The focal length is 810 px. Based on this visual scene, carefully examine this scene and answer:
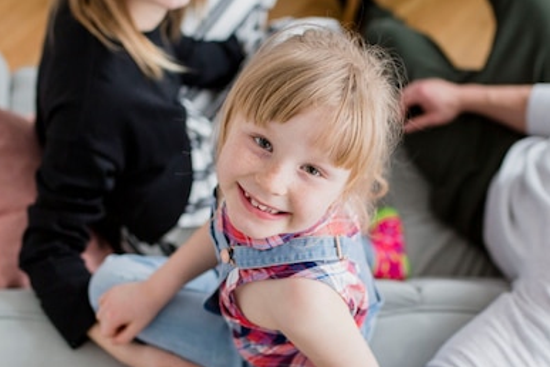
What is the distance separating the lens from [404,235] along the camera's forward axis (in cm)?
145

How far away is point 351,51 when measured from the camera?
2.77 feet

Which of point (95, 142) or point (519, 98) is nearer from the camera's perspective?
point (95, 142)

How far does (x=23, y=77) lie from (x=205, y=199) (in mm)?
534

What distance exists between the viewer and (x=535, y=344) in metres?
1.07

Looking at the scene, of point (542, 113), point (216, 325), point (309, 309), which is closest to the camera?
point (309, 309)

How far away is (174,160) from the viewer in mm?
1257

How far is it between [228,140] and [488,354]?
0.48 m

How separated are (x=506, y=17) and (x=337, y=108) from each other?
35.7 inches

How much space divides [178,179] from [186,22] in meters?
0.34

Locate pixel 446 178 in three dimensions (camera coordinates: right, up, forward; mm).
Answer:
(312, 9, 1475)

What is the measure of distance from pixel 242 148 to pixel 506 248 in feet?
2.18

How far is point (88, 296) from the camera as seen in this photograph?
1111mm

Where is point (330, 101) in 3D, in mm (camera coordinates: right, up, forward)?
(54, 80, 797)

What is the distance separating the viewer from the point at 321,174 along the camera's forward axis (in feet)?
2.69

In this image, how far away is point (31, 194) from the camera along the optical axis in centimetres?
126

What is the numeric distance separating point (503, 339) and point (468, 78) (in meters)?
0.67

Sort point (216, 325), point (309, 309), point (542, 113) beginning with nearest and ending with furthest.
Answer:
point (309, 309) < point (216, 325) < point (542, 113)

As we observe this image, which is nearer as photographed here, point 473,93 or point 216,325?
point 216,325

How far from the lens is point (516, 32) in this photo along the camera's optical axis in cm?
155

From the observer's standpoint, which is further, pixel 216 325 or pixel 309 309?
pixel 216 325

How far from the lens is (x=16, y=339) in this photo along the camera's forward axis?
1.08 m

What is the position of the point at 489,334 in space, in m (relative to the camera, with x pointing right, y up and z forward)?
(0.29, -0.21, 1.10)
